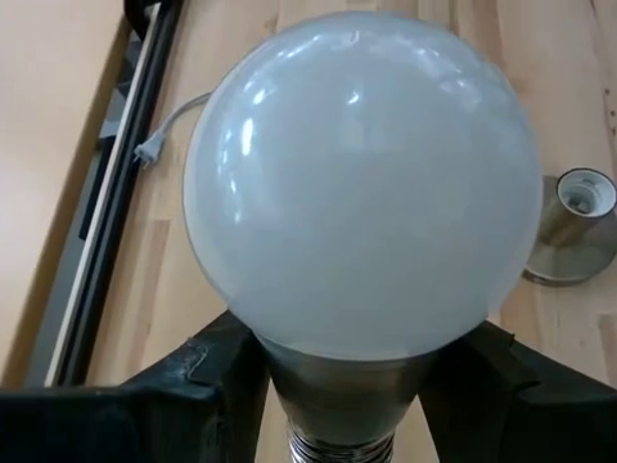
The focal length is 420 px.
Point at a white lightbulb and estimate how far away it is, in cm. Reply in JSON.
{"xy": [361, 180], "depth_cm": 6.0}
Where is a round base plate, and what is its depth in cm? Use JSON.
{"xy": [564, 265], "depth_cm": 35.0}
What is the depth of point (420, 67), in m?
0.06
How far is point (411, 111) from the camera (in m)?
0.06
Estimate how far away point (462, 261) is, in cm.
6.1
